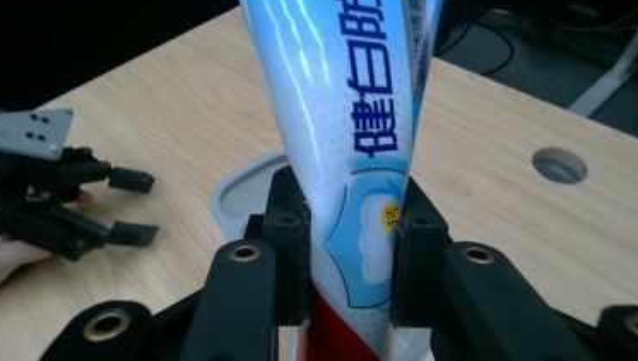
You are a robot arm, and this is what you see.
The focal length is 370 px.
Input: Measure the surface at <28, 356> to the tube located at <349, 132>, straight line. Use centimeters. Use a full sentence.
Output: The segment joining the surface at <28, 356> and the tube located at <349, 132> has a length of 35.4 centimeters.
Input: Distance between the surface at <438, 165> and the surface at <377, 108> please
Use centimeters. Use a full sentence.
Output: The vector from the surface at <438, 165> to the surface at <377, 108> has a length of 33.2 centimeters.
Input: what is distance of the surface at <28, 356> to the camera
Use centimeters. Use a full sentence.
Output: As far as I can tell, the surface at <28, 356> is 28.7 centimeters from the camera.
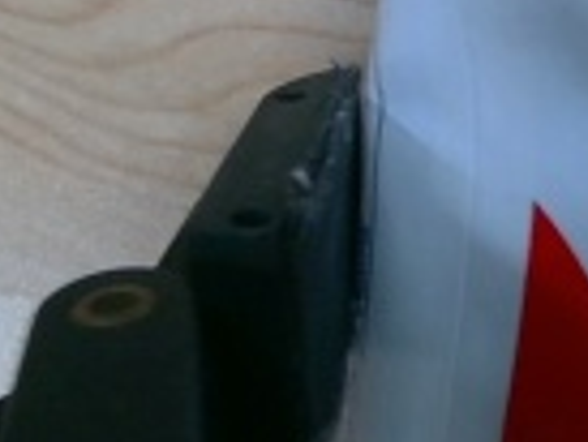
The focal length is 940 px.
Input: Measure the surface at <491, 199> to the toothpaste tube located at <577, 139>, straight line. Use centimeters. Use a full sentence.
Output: The segment joining the surface at <491, 199> and the toothpaste tube located at <577, 139> has a length of 0.9 centimeters.
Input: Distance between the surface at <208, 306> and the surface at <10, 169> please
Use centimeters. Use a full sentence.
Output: The vector from the surface at <208, 306> to the surface at <10, 169> has a length of 5.3 centimeters.
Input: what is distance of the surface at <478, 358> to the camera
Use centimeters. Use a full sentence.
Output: As far as I can tell, the surface at <478, 358> is 7.0 centimeters from the camera.
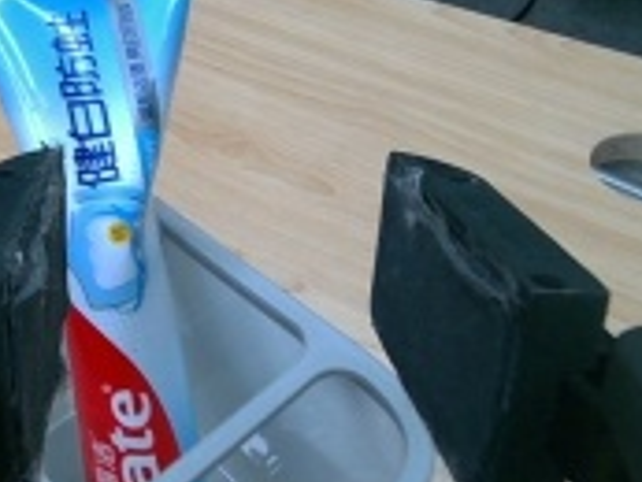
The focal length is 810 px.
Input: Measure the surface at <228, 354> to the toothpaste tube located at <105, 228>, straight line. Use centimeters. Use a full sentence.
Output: The segment joining the surface at <228, 354> and the toothpaste tube located at <105, 228> has a length of 6.3 centimeters.
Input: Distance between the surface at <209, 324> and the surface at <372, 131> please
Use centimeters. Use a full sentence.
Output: The vector from the surface at <209, 324> to the surface at <372, 131> has a length of 21.9 centimeters.
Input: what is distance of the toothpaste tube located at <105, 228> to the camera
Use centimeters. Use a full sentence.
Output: As far as I can tell, the toothpaste tube located at <105, 228> is 17.9 centimeters from the camera.
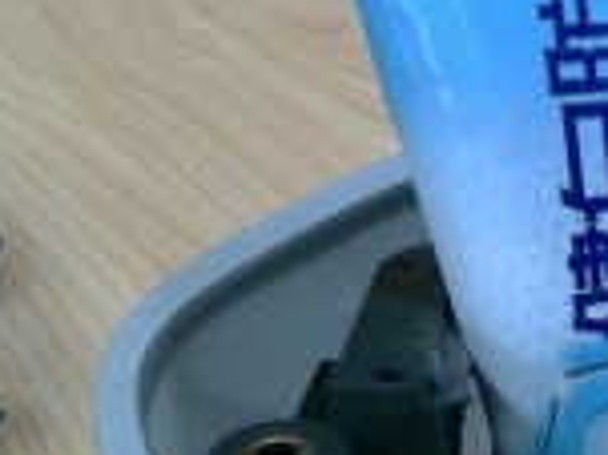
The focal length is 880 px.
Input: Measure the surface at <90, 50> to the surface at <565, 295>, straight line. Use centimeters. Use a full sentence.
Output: The segment joining the surface at <90, 50> and the surface at <565, 295> has a length of 33.0 centimeters.
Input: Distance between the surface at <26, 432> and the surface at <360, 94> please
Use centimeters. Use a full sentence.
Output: The vector from the surface at <26, 432> to the surface at <360, 94> has a length of 15.3 centimeters.
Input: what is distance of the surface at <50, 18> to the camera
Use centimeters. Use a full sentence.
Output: As far as I can tell, the surface at <50, 18> is 39.0 centimeters from the camera.
